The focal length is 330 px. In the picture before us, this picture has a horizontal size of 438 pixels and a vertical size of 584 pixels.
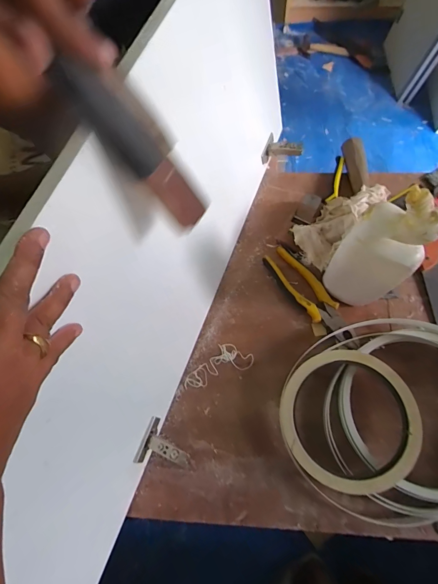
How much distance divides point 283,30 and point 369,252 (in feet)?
7.065

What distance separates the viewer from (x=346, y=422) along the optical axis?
1.613ft

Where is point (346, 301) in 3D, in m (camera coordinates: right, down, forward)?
(0.217, 0.017, 0.559)

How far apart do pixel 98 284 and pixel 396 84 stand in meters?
2.029

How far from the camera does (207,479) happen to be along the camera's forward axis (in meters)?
0.486

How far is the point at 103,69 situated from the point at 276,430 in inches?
19.43

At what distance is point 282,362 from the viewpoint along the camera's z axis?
52.7 cm

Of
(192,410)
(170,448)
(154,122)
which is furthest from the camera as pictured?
(192,410)

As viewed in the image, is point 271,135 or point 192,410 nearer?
point 192,410

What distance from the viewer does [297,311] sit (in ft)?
1.849

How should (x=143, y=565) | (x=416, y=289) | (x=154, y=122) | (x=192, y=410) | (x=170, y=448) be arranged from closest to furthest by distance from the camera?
(x=154, y=122) → (x=170, y=448) → (x=192, y=410) → (x=416, y=289) → (x=143, y=565)

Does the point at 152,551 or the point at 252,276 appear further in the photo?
the point at 152,551

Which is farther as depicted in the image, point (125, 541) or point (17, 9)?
point (125, 541)

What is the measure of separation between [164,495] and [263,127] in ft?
2.088

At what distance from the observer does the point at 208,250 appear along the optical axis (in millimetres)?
571

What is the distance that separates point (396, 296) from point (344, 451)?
0.885ft

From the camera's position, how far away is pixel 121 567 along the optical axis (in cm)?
106.7

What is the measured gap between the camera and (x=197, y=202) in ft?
1.063

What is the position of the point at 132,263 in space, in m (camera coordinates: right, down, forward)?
(-0.145, -0.048, 0.551)

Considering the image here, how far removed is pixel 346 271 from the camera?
486 millimetres

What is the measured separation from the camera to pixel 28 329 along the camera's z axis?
0.767 feet

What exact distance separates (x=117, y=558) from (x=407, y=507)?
104.3 cm

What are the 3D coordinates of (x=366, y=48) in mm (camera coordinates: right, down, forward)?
(823, -1359, 1844)
